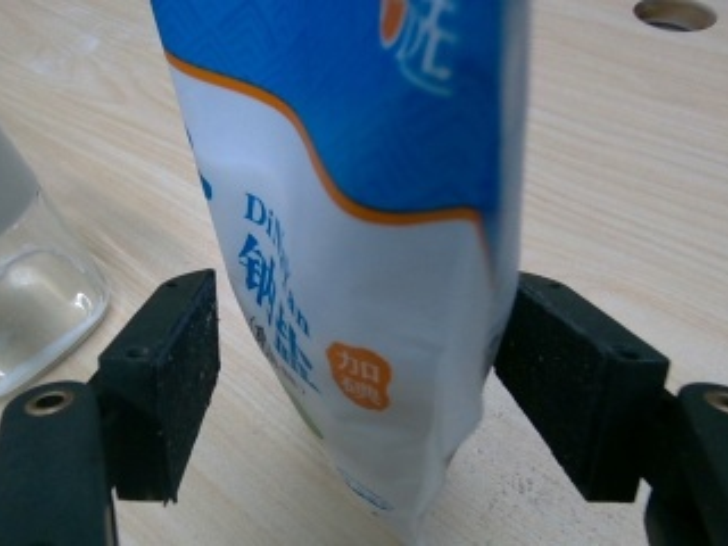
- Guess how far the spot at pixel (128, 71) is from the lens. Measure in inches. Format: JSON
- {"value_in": 12.8}
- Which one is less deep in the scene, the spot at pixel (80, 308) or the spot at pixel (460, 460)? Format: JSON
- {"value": "spot at pixel (460, 460)"}
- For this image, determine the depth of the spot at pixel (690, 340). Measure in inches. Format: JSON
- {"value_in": 8.0}
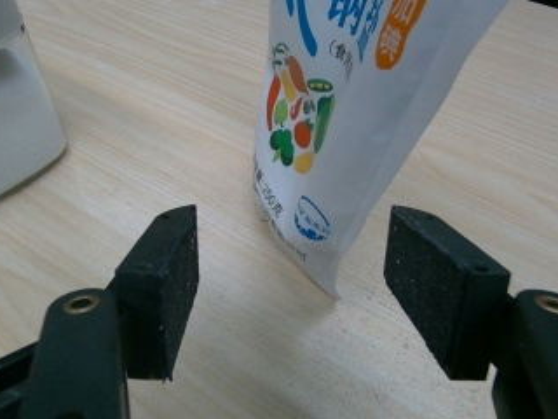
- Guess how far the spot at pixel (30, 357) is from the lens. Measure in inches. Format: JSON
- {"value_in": 2.4}
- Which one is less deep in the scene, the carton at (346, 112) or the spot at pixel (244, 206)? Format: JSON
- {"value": "carton at (346, 112)"}
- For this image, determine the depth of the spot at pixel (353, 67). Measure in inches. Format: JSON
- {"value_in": 3.9}
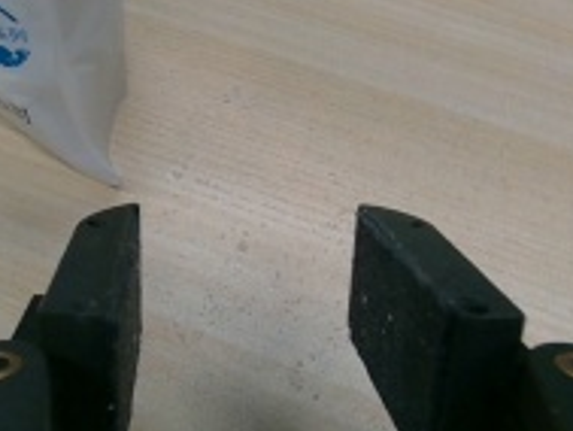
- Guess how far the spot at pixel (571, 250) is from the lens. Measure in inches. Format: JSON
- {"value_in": 6.2}
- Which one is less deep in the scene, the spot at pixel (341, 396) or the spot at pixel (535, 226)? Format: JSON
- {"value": "spot at pixel (341, 396)"}
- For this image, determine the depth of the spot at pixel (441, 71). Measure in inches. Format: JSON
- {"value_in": 7.2}
